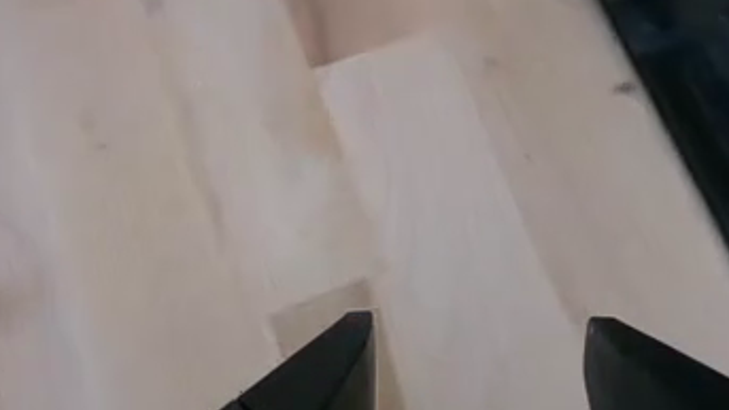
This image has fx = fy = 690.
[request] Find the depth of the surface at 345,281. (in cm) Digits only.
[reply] 20
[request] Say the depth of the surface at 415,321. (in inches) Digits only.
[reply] 8
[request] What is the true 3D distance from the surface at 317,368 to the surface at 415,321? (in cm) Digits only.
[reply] 12
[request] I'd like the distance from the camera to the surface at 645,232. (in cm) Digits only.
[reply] 20
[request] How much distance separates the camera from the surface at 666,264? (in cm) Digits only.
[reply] 20
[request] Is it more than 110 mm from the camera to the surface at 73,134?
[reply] yes
